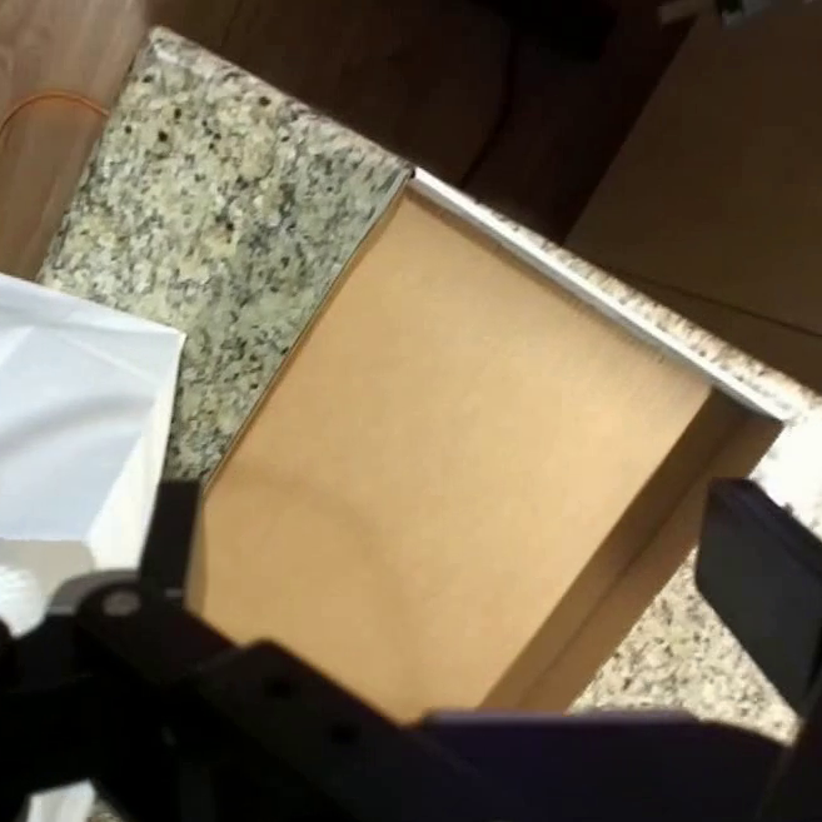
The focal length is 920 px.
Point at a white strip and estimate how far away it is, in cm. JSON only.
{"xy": [439, 193], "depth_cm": 59.8}
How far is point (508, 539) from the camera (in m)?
0.69
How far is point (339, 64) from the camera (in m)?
1.32
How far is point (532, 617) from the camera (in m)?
0.71
